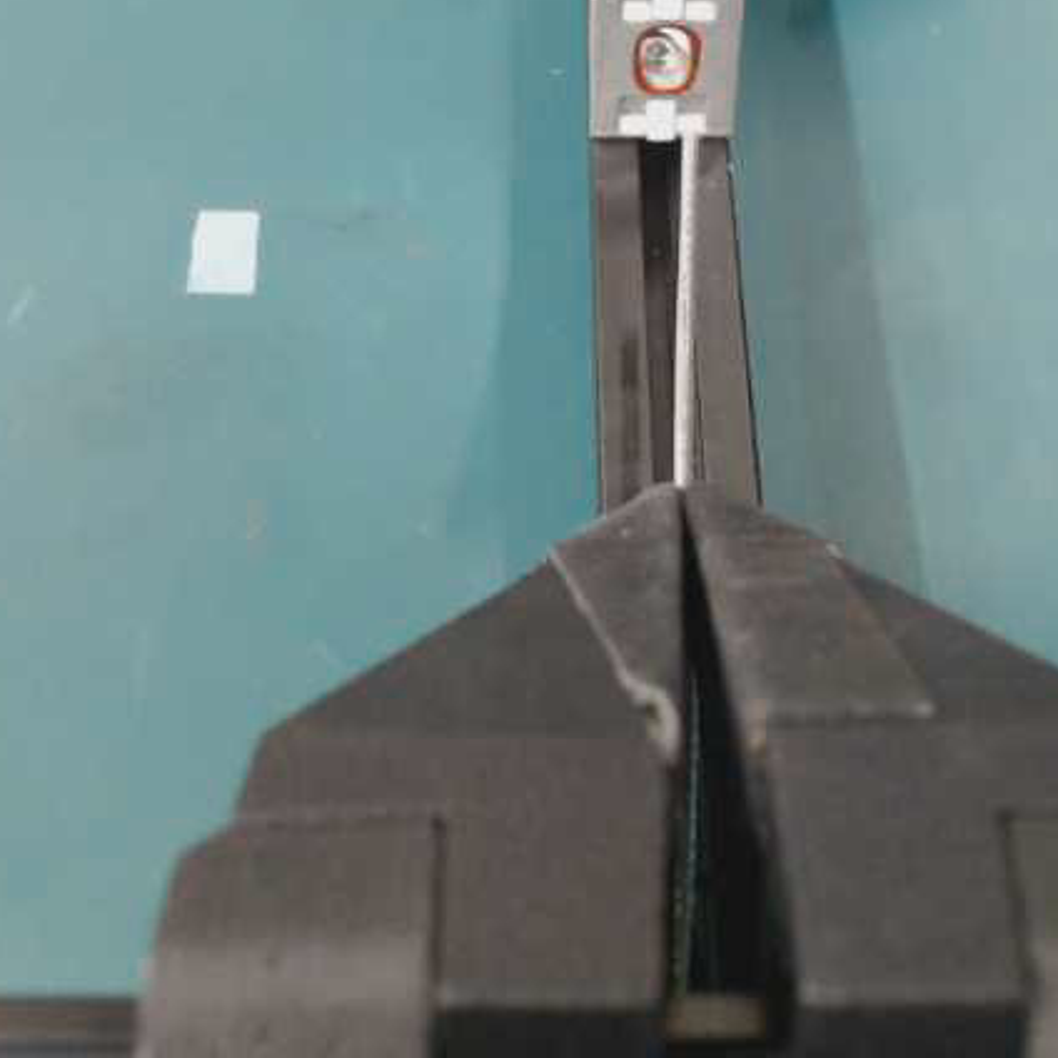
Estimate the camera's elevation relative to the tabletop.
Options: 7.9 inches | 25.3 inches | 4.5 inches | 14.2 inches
7.9 inches
